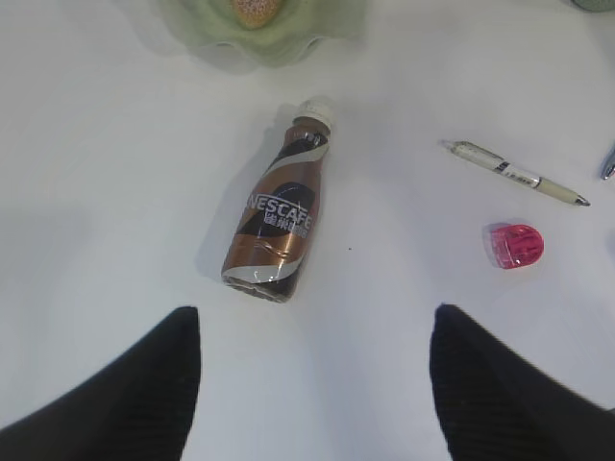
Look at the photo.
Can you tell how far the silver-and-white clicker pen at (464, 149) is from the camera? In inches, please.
17.2 in
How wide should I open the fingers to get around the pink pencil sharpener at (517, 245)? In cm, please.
4.4 cm
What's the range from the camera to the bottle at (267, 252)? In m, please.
0.341 m
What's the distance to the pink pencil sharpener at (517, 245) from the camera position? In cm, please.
41.8 cm
